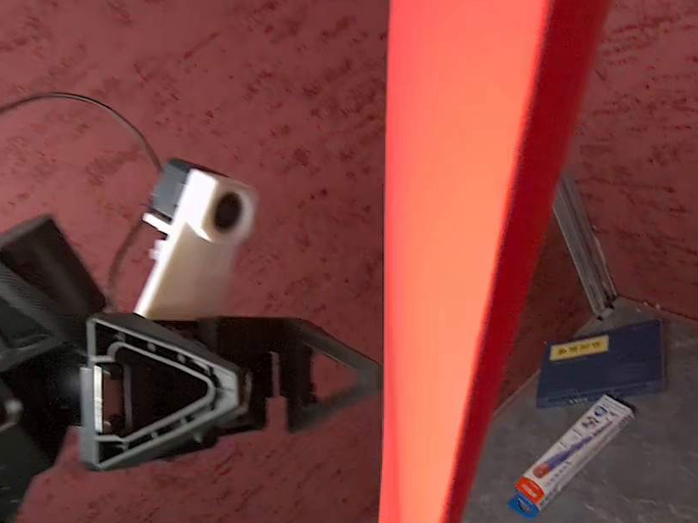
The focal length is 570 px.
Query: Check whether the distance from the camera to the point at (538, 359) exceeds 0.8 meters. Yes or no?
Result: yes
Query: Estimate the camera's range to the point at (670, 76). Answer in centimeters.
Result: 63.5 centimeters
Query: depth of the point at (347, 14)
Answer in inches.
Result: 29.6 inches
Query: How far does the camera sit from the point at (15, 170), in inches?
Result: 25.6 inches
